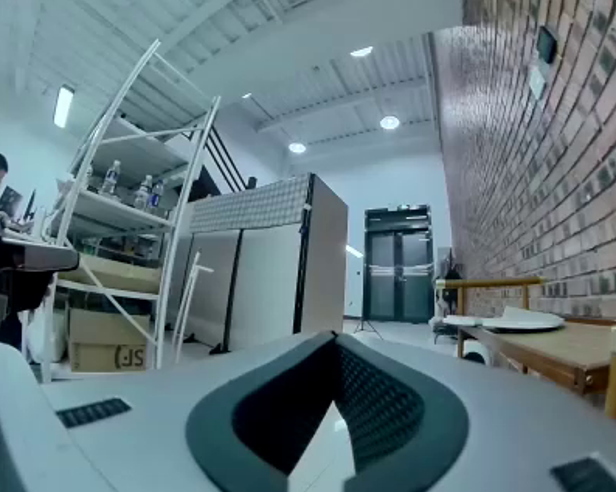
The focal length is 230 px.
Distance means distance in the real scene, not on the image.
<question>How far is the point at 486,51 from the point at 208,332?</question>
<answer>3.28 m</answer>
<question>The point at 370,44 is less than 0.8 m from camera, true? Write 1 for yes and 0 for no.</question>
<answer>0</answer>
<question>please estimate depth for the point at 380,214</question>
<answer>6.26 m</answer>
